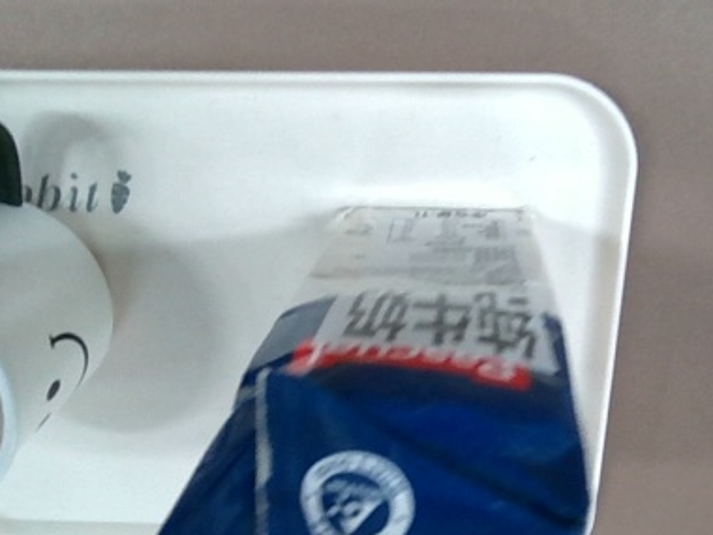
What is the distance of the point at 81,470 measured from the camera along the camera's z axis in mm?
334

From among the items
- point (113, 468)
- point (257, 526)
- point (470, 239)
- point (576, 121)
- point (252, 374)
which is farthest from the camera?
point (113, 468)

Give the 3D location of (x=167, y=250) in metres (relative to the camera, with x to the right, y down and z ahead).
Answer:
(-0.073, -0.006, 0.296)

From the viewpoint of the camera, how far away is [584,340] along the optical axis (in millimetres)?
286

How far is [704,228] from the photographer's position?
0.273 meters

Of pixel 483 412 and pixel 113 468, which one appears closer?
pixel 483 412

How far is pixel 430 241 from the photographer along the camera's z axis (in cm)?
20.5

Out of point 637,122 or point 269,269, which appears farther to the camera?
point 269,269

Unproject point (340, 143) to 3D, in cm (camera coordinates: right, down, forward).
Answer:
(-0.5, -4.5, 27.5)

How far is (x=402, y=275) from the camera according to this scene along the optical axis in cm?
16.6

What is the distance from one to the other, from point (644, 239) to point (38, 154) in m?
0.233

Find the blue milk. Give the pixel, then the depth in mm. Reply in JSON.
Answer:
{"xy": [393, 453], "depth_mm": 104}

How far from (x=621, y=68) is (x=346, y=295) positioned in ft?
0.544

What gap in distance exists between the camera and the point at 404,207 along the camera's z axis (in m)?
0.279

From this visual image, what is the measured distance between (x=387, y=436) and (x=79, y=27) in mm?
228

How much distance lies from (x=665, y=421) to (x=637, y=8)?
6.58 inches

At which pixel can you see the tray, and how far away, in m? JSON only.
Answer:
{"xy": [578, 169], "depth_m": 0.266}

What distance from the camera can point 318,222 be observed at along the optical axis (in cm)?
28.5

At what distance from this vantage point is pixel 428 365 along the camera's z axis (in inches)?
4.65
